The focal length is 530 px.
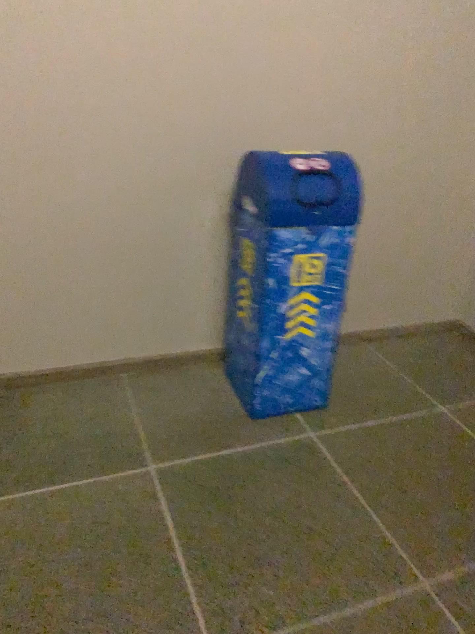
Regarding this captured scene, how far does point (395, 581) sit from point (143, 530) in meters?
0.79

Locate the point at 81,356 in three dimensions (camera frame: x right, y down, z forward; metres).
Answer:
(-0.72, 0.22, 2.46)

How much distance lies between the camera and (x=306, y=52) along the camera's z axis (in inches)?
87.4

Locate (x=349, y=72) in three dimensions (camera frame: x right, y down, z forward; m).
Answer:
(0.50, -1.05, 2.33)

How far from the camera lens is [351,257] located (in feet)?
9.13

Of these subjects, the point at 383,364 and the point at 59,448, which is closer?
the point at 59,448

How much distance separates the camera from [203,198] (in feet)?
7.68

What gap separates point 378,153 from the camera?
257 centimetres

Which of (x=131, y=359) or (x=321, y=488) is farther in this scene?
(x=131, y=359)

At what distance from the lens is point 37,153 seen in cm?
202

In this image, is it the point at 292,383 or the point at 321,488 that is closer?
the point at 321,488

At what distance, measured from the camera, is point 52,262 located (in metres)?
2.22

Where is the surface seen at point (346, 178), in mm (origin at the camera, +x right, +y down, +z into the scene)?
(414, -496, 1990)

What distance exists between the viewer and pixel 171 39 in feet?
6.61

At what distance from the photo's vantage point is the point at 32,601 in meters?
1.46

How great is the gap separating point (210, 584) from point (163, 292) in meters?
1.31

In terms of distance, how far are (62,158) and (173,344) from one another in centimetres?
100

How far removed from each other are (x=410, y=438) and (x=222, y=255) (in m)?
1.15

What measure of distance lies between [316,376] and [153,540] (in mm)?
987

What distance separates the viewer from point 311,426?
2.25 metres

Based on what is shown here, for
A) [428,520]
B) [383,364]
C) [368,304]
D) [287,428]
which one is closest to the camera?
[428,520]

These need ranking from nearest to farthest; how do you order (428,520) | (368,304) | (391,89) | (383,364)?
1. (428,520)
2. (391,89)
3. (383,364)
4. (368,304)

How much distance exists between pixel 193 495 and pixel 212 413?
481 mm
